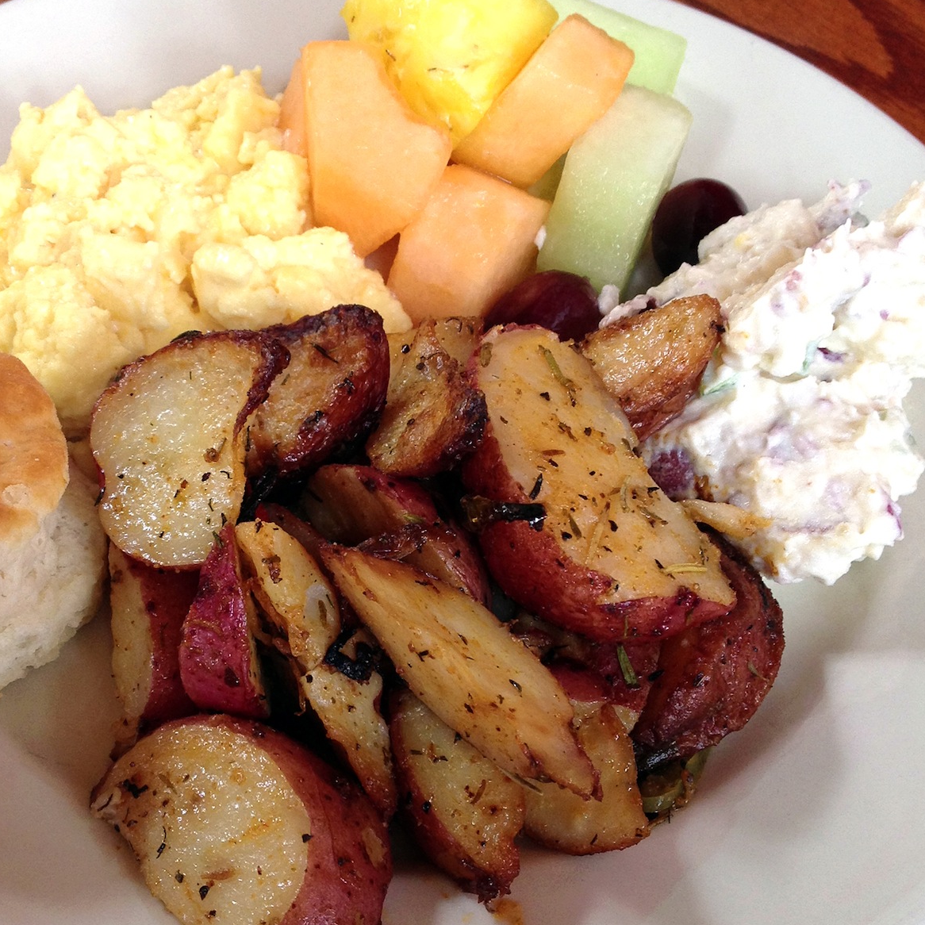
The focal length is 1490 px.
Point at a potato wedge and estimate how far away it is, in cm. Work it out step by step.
Pixel: (582, 501)
Edges: (485, 336), (661, 636)
Apparent span = √((661 − 485)² + (636 − 336)²) = 348 px
Physical span ≈ 6.1 cm
Distance from the camera = focal length × physical span / apparent span = 1490 × 6.1 / 348 = 26.1 cm
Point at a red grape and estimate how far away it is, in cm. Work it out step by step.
Pixel: (549, 305)
Edges: (484, 315), (597, 303)
Apparent span = √((597 − 484)² + (315 − 303)²) = 114 px
Physical span ≈ 2.4 cm
Distance from the camera = focal length × physical span / apparent span = 1490 × 2.4 / 114 = 31.4 cm
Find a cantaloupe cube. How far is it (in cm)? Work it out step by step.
Pixel: (365, 144)
Edges: (335, 40), (390, 236)
Apparent span = √((390 − 335)² + (236 − 40)²) = 204 px
Physical span ≈ 4.3 cm
Distance from the camera = focal length × physical span / apparent span = 1490 × 4.3 / 204 = 31.4 cm
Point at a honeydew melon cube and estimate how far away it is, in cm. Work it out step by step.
Pixel: (614, 186)
Edges: (573, 273), (659, 95)
Apparent span = √((659 − 573)² + (273 − 95)²) = 198 px
Physical span ≈ 4.3 cm
Distance from the camera = focal length × physical span / apparent span = 1490 × 4.3 / 198 = 32.4 cm
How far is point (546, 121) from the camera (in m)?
0.318
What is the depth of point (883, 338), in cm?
28.3
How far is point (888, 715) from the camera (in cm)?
26.5
